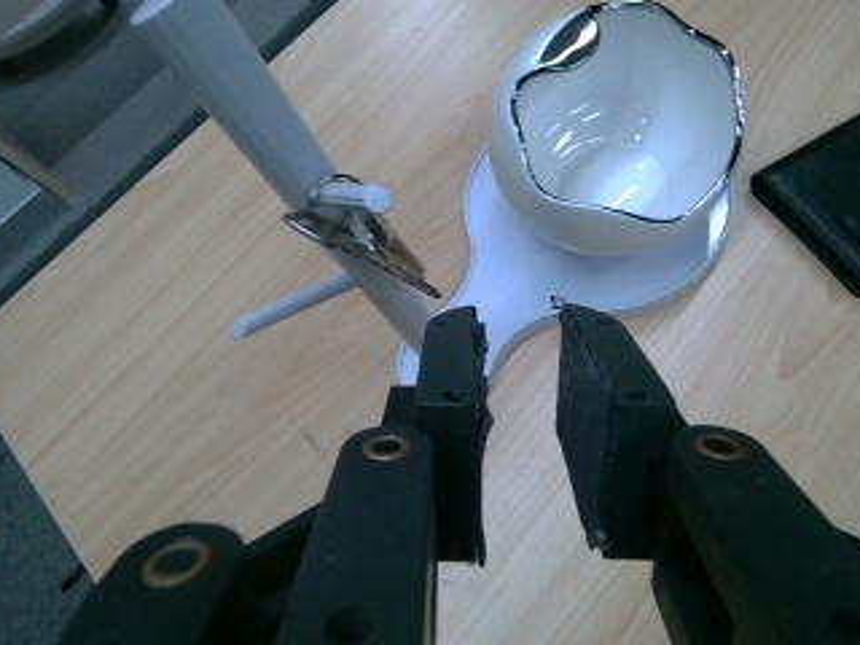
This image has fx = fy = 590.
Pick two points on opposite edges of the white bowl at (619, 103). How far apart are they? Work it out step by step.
Real span: about 13.1 cm
Edges: (493, 129), (743, 129)
Apparent span = 743 - 493 = 250 px
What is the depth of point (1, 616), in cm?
99.6
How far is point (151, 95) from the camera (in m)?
1.408
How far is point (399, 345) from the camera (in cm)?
37.1
